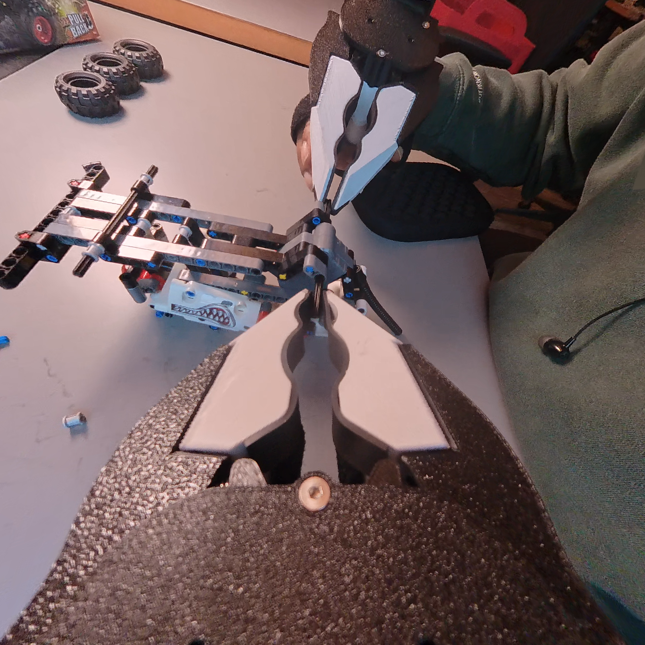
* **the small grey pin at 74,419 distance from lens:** 159 millimetres
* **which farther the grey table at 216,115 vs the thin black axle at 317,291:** The grey table
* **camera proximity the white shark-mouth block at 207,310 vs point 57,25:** The white shark-mouth block at 207,310
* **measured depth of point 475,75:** 281 millimetres
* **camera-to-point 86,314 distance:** 197 millimetres
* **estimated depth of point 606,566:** 154 millimetres
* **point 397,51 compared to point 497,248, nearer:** Point 397,51
